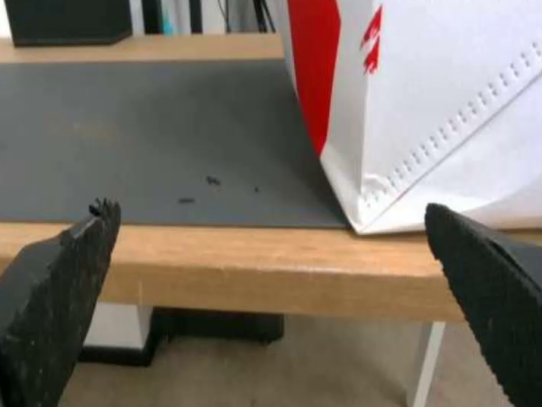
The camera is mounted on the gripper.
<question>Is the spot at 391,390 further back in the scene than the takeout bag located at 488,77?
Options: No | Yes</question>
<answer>Yes</answer>
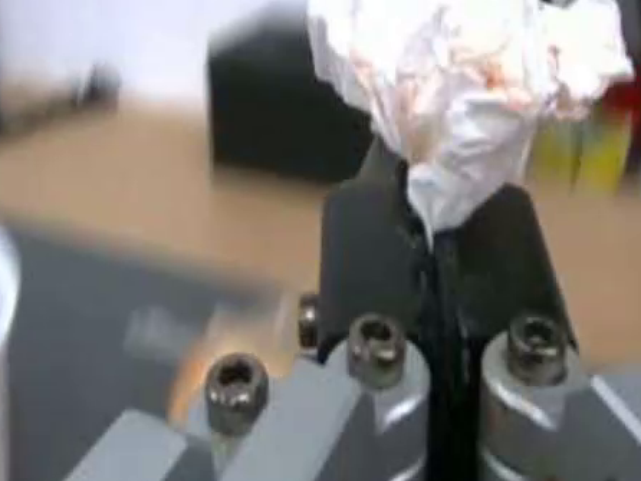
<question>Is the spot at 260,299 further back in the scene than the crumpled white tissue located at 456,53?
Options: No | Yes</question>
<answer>Yes</answer>
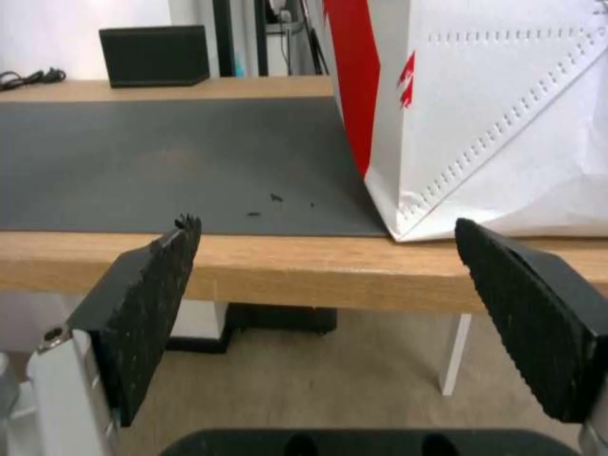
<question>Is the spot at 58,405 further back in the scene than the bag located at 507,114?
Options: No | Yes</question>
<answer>No</answer>
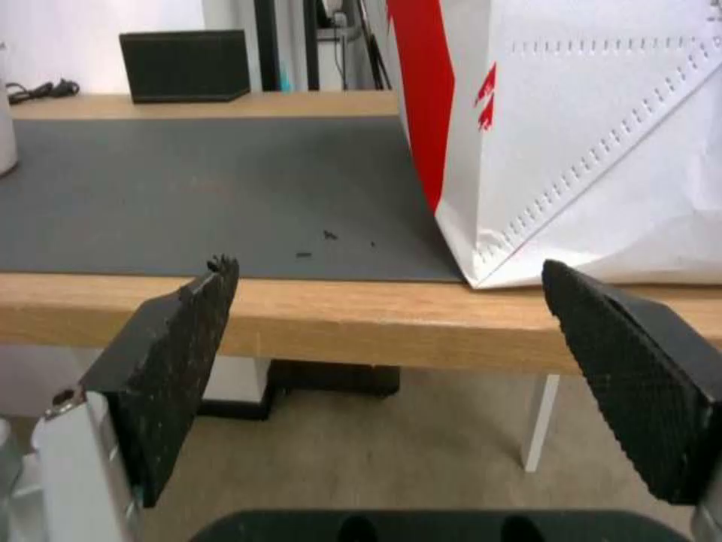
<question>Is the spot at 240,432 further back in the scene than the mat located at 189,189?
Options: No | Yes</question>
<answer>Yes</answer>
